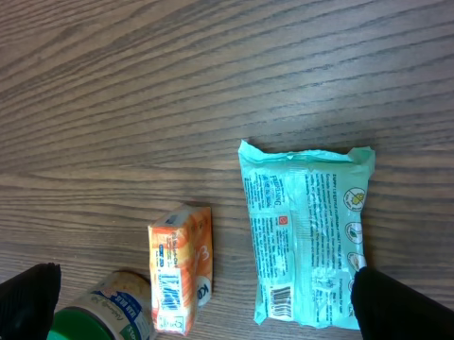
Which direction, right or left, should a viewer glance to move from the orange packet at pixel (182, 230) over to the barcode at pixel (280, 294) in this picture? right
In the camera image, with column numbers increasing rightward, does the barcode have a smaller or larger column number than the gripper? larger
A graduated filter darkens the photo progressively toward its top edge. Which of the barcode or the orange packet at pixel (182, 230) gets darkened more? the orange packet
